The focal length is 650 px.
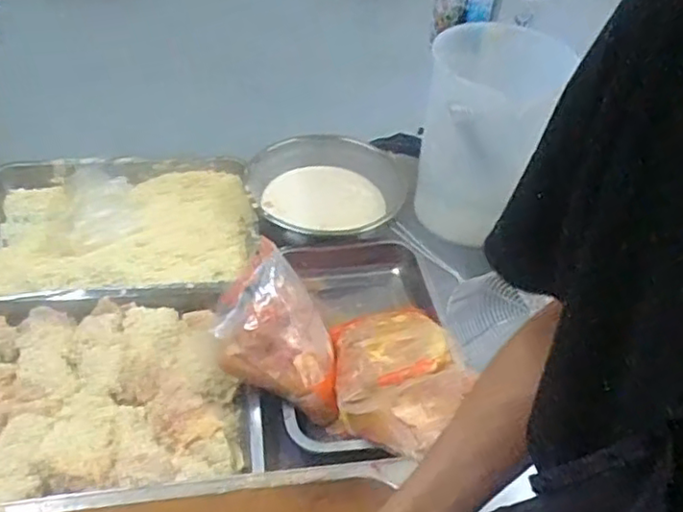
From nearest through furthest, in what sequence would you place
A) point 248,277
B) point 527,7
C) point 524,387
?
point 524,387 → point 248,277 → point 527,7

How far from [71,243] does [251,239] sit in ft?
0.762

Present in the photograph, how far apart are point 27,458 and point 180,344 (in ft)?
0.632

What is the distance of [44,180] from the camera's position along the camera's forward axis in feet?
3.150

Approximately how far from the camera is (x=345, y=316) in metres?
0.869

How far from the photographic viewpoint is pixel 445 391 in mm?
673

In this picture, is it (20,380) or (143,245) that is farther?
(143,245)

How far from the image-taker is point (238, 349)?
67.7cm

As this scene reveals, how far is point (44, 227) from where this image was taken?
3.005ft

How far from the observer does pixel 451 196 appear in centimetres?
89.4

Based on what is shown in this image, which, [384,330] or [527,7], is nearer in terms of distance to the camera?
[384,330]

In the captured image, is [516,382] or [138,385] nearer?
[516,382]

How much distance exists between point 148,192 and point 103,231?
128 millimetres

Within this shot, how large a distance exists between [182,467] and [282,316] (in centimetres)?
18.2

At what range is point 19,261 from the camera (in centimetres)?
84.6

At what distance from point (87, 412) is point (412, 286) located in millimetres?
411

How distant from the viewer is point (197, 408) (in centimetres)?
67.8

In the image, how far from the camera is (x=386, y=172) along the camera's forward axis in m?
1.017

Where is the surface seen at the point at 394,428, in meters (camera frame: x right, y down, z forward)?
(0.053, 0.173, 0.650)

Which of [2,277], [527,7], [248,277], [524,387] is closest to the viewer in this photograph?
[524,387]

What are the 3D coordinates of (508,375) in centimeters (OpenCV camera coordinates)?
(11.9, 8.5, 46.6)

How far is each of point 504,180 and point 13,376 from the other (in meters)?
0.646

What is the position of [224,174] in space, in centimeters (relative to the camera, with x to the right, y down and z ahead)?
(-18.2, -12.7, 99.9)
